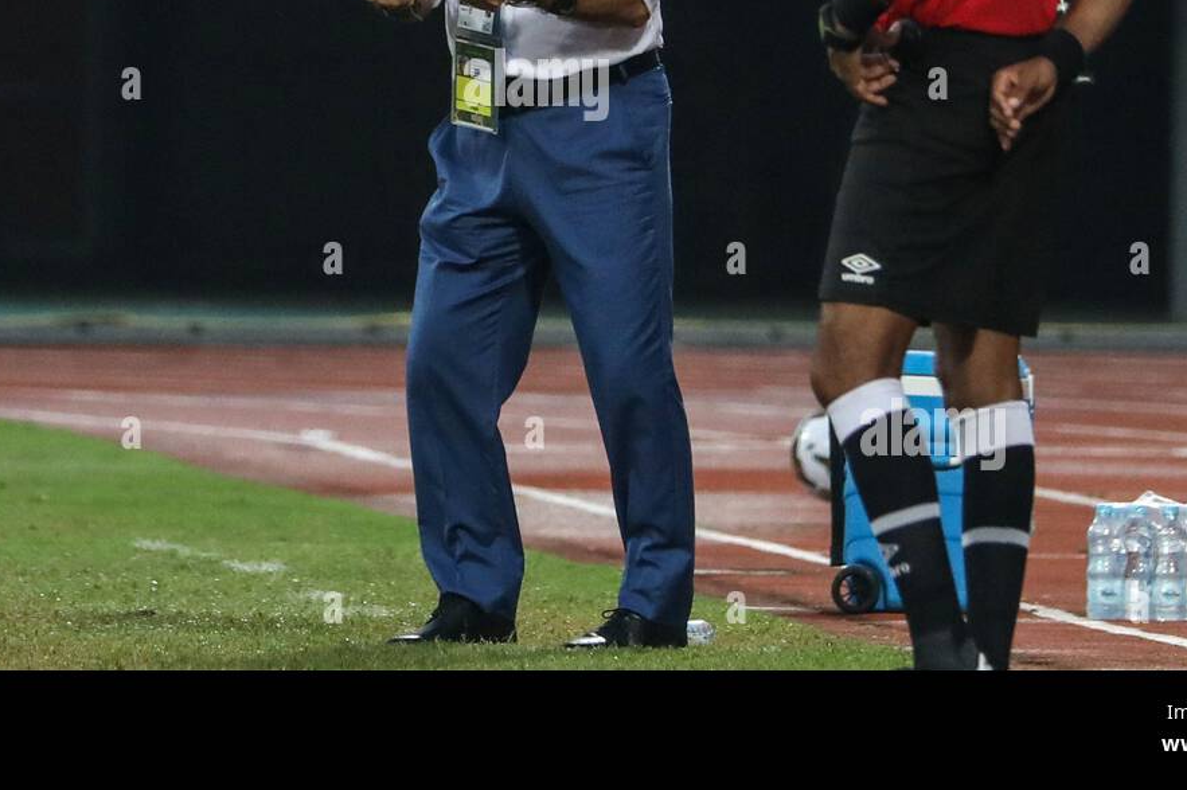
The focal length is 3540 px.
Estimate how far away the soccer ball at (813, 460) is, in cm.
1313.3
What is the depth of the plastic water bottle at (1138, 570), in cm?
1008.6
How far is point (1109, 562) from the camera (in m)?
10.09
